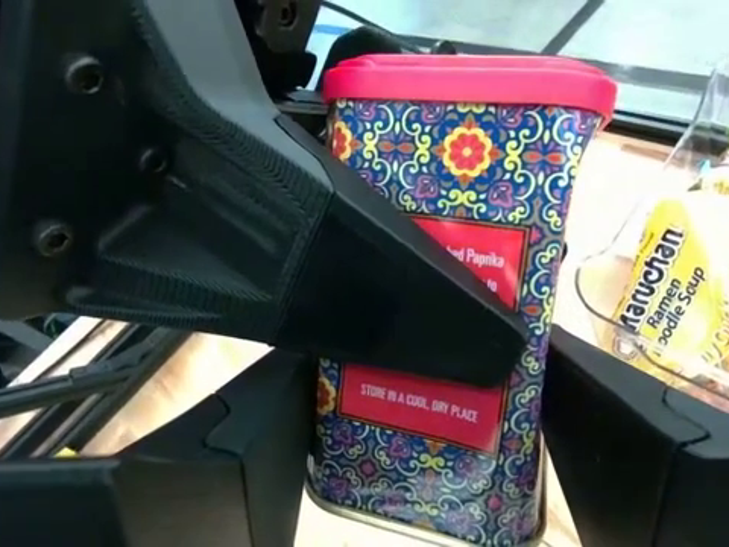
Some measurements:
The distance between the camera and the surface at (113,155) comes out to 7.1 cm.
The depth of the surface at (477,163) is 7.0 cm.
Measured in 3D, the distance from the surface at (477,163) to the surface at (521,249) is 1.4 cm.
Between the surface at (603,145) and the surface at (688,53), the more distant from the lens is the surface at (688,53).
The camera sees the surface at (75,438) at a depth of 51.5 cm.
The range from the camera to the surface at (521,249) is 7.1 cm.
